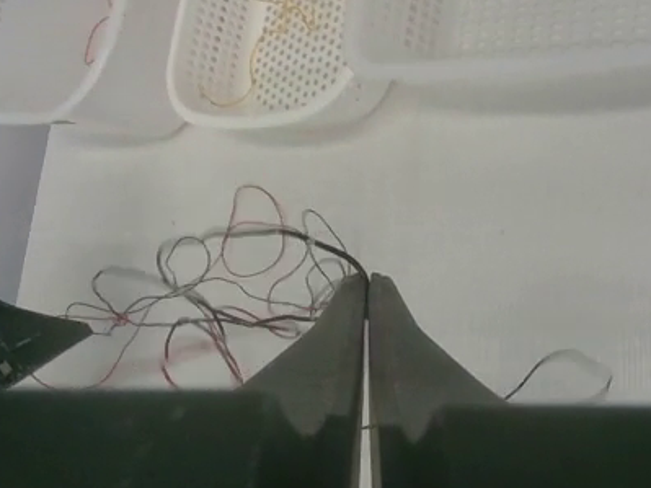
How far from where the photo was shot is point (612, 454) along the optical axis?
32 mm

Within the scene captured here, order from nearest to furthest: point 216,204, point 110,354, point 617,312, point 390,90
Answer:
point 617,312 < point 390,90 < point 216,204 < point 110,354

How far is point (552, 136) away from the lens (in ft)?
1.570

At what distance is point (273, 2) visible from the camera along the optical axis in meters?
0.680

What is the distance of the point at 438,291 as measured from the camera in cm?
51.5

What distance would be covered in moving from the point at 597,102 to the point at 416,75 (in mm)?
143

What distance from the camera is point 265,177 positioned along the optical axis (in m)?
0.650

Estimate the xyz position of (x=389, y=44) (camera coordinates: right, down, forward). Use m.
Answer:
(0.051, -0.158, 0.495)

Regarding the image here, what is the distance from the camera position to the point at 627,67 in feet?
1.157

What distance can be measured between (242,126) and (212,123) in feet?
0.118

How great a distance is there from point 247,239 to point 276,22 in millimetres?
234

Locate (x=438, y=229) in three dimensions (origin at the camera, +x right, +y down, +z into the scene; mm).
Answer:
(94, -13, 525)

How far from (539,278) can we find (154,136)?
47.3 centimetres

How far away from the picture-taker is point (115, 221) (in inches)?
30.90

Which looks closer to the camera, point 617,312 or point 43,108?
point 617,312

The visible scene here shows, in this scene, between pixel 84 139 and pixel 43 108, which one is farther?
pixel 84 139

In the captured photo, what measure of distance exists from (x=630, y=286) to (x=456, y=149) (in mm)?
179

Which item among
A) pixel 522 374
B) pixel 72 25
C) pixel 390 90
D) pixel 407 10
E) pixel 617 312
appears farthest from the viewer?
pixel 72 25

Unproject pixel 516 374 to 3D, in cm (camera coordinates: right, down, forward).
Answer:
(14.1, 9.6, 46.6)

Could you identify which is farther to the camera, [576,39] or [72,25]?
[72,25]

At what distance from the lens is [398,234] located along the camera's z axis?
21.51 inches

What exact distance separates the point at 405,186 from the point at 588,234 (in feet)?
0.533

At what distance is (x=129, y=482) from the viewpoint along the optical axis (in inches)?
1.29
